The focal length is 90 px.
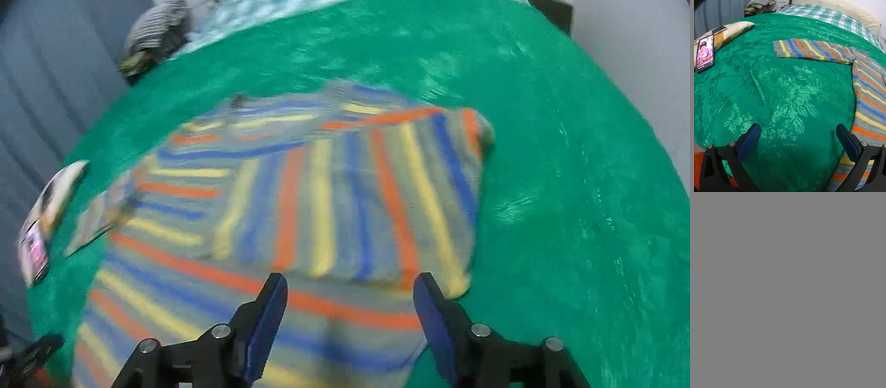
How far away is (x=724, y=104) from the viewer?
0.421 ft

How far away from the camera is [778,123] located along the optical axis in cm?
12.5

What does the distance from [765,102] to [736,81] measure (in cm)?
8.1

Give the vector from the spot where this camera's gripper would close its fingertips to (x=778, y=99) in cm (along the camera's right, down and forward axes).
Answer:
(-2.9, -3.2, 1.5)

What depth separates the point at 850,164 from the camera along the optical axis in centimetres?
8.7

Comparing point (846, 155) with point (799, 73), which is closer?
point (846, 155)

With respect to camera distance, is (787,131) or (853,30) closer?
(787,131)

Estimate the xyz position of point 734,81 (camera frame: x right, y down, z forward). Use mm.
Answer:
(-114, -31, 159)

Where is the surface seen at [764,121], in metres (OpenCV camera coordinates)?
(-0.037, 0.036, 0.124)

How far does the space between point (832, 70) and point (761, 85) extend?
160 mm

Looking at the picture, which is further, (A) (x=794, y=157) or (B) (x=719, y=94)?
(B) (x=719, y=94)

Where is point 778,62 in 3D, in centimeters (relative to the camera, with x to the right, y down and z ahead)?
(-2.5, -7.2, 19.0)

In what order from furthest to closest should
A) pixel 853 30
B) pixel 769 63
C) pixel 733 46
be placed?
pixel 853 30 → pixel 733 46 → pixel 769 63

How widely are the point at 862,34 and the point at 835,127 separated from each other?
4.482 feet

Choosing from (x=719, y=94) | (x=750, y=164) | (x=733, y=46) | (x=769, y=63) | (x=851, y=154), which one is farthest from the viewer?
(x=733, y=46)

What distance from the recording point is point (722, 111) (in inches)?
4.72

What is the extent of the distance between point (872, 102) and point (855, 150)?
17.3 cm

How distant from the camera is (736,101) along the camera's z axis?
13.5cm

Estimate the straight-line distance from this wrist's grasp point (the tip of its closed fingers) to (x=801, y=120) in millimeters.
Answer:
6

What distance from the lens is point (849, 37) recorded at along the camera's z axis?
0.44m

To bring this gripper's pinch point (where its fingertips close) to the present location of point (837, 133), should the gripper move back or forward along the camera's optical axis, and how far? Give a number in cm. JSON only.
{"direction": "back", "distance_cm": 2.9}

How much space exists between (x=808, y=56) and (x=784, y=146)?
196 mm

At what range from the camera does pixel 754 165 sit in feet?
0.29

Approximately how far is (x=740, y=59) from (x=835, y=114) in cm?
24.8

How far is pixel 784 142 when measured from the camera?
4.34 inches

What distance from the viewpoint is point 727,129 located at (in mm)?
107

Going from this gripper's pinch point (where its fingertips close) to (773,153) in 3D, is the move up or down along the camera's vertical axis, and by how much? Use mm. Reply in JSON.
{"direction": "down", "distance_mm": 36}
